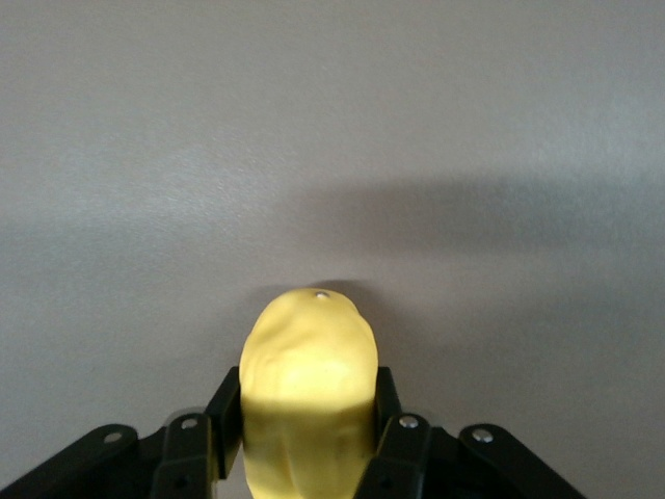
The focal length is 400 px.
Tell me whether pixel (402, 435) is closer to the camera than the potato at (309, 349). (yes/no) Yes
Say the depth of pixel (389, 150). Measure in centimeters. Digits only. 16.6
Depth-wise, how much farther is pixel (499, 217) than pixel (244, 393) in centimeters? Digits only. 2.6
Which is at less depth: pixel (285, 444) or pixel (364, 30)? pixel (285, 444)
